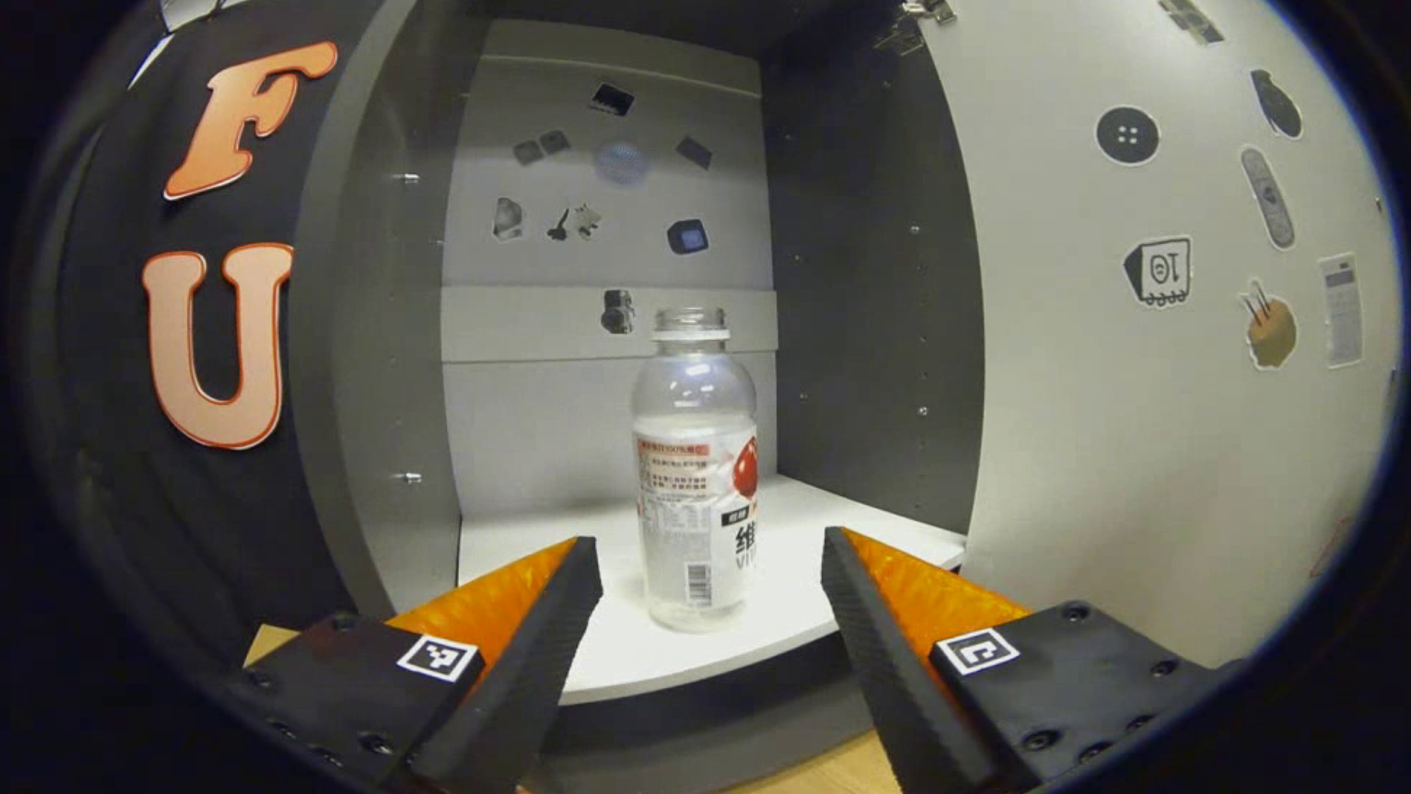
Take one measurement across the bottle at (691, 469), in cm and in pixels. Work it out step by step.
Real size ≈ 5.6 cm
Edge pixels: (639, 471), (757, 467)
Size in pixels = sqrt((757 - 639)^2 + (471 - 467)^2) = 118 px
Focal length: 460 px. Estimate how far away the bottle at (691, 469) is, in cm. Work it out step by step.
Distance from the camera = focal length * real size / size in pixels = 460 * 5.6 / 118 = 21.8 cm
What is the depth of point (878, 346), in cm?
36.9
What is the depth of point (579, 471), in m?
0.42
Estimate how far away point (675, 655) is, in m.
0.18
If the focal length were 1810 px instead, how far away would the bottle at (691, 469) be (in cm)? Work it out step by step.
Distance from the camera = focal length * real size / size in pixels = 1810 * 5.6 / 118 = 85.9 cm
